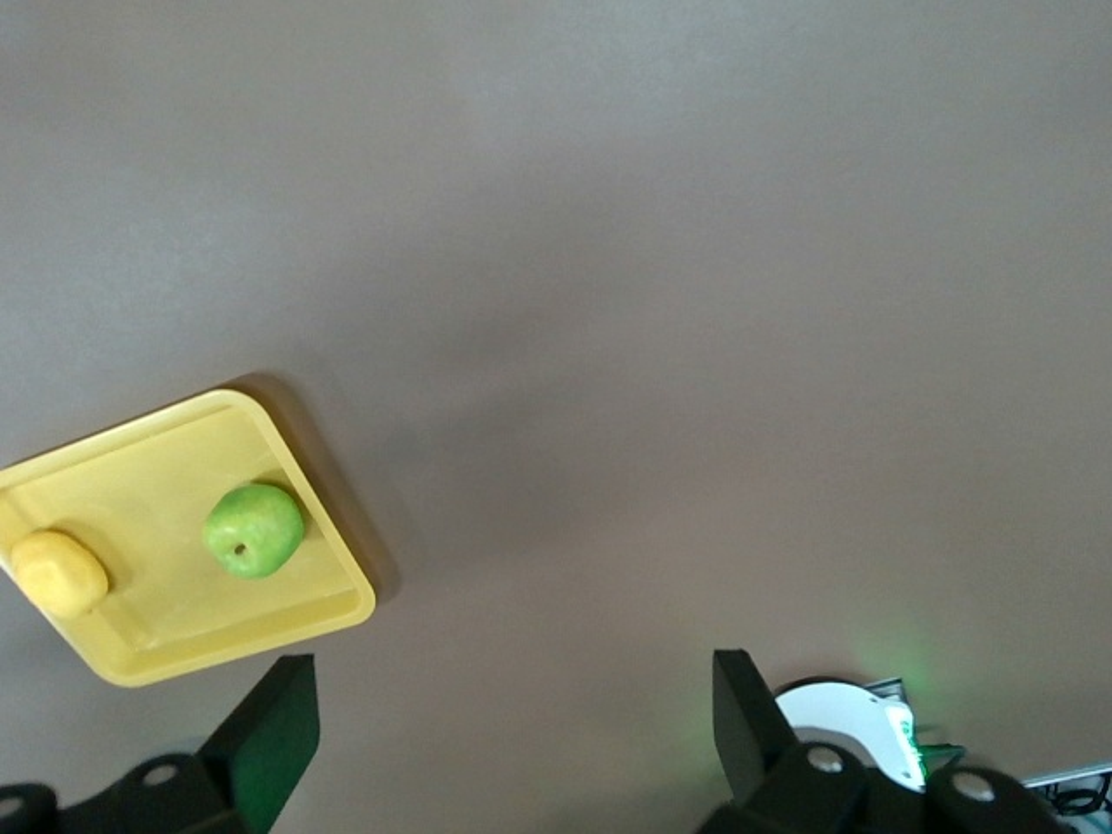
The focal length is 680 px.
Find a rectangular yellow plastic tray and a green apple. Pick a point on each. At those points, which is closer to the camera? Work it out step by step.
Rectangular yellow plastic tray: pixel (132, 490), depth ~ 63.9 cm
Green apple: pixel (256, 525), depth ~ 57.2 cm
Comparison: 57.2 < 63.9
Closer to the camera: green apple
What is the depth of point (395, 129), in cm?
49.4
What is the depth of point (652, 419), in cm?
58.8
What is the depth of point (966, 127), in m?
0.478
